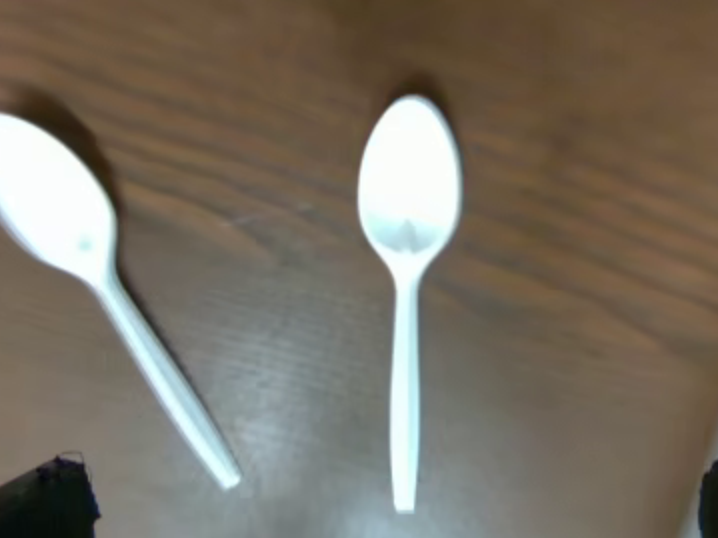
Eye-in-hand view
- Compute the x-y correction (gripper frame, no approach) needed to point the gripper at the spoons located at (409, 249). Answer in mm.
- Right: 8 mm, down: 31 mm
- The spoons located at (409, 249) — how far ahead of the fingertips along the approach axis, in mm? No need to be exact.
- 157 mm
